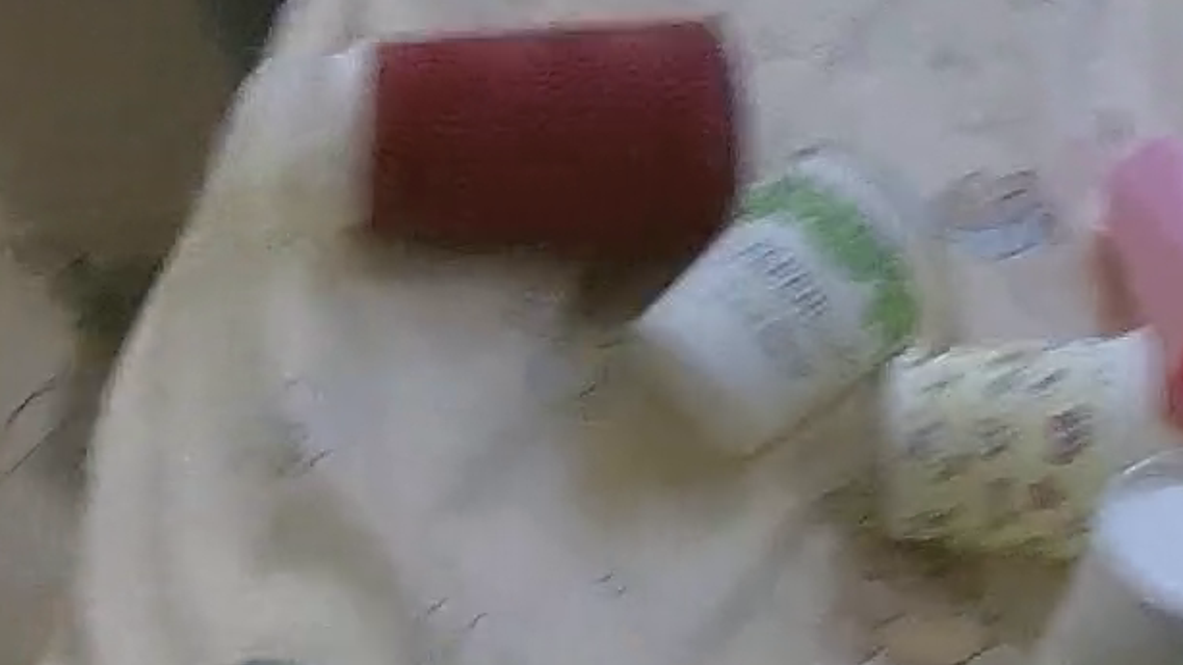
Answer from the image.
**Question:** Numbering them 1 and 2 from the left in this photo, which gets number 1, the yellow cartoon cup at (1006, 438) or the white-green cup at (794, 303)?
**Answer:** The white-green cup

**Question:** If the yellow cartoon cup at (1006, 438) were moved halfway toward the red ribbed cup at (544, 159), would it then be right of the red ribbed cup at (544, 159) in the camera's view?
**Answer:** Yes

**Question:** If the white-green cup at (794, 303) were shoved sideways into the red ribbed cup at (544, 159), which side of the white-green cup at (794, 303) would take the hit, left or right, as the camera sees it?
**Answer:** Left

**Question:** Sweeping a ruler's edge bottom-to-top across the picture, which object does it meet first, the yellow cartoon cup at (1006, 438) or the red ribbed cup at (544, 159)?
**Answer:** The yellow cartoon cup

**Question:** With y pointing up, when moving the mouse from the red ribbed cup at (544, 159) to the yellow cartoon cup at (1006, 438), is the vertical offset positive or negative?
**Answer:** Negative

